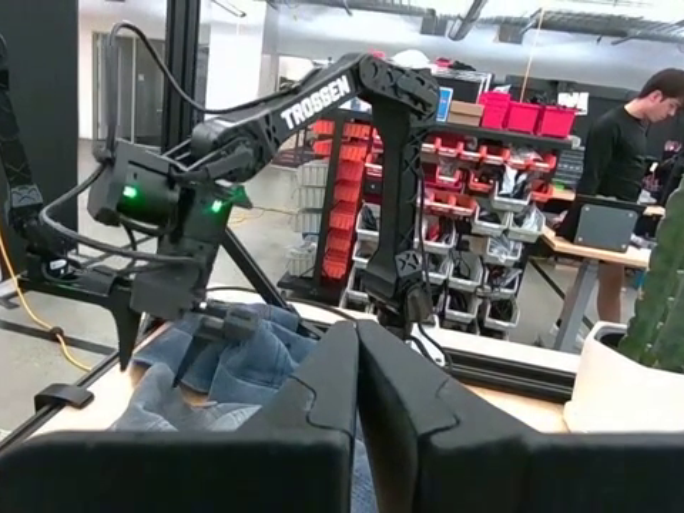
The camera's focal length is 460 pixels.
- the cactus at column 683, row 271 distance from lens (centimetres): 52.4
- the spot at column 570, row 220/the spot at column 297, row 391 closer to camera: spot at column 297, row 391
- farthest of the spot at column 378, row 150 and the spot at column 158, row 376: spot at column 378, row 150
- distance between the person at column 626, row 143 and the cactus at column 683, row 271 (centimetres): 210.8
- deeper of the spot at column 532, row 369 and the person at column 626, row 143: person at column 626, row 143
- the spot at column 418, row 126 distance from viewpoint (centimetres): 59.3
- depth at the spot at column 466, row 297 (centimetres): 241.3
